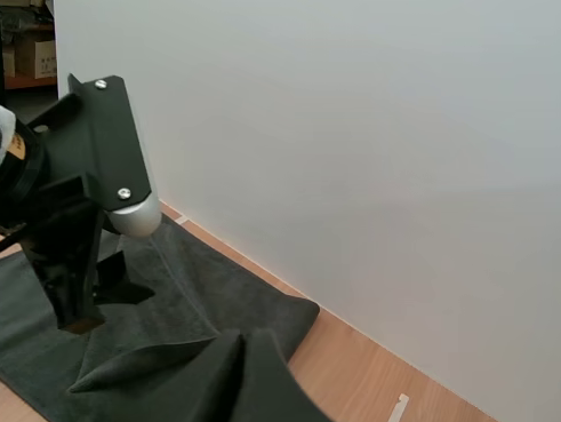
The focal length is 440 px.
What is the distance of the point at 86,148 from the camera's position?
10.49 inches

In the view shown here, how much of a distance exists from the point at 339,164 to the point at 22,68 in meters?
2.448

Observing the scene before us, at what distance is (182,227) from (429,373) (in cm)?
44.7

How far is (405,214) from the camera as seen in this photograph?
21.78 inches

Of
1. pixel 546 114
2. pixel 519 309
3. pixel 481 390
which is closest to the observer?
pixel 546 114

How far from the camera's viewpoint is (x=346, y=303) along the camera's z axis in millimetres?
655

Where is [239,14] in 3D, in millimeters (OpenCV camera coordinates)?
(-52, -253, 579)

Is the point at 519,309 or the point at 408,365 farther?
the point at 408,365

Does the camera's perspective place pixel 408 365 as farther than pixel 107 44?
No

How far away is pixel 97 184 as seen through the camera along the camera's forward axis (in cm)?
25.2

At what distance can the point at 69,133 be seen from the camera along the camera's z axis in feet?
0.906

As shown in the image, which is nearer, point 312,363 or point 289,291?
point 312,363

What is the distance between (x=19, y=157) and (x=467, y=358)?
56.0 cm

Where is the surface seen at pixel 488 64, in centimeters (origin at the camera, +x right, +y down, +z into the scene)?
(21.1, -14.9, 44.4)

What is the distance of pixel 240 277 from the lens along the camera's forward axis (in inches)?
26.79

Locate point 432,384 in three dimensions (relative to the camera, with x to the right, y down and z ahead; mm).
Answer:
(214, 245, 603)

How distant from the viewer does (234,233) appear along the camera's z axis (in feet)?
2.398

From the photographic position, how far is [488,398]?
0.577m

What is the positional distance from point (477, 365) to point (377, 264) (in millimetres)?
188

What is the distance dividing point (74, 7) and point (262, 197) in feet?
1.451

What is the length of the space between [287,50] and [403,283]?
1.110ft

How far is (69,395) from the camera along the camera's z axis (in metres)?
0.456

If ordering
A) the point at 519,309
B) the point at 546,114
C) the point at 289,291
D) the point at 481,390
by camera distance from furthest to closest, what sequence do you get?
the point at 289,291
the point at 481,390
the point at 519,309
the point at 546,114
